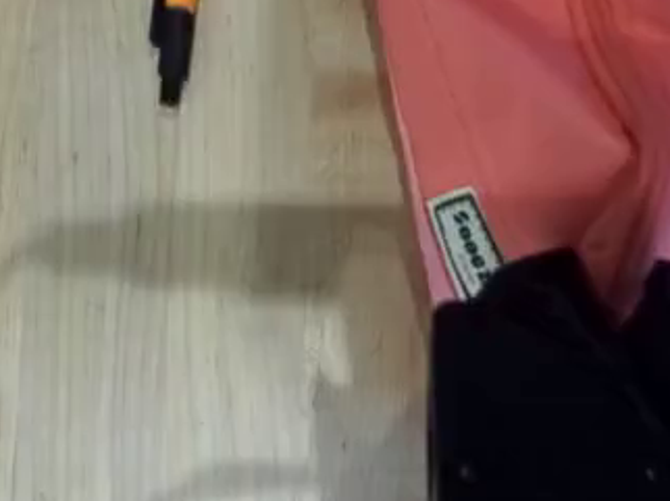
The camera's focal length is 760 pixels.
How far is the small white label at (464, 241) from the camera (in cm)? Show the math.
True size: about 1.4 cm
Endpoints: (441, 250), (490, 233)
Apparent size = sqrt((490 - 441)^2 + (250 - 233)^2) = 52 px
Distance from the camera = focal length * true size / apparent size = 760 * 1.4 / 52 = 20.5 cm
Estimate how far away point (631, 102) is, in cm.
20.4
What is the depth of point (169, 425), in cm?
24.8
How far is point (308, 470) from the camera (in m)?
0.251
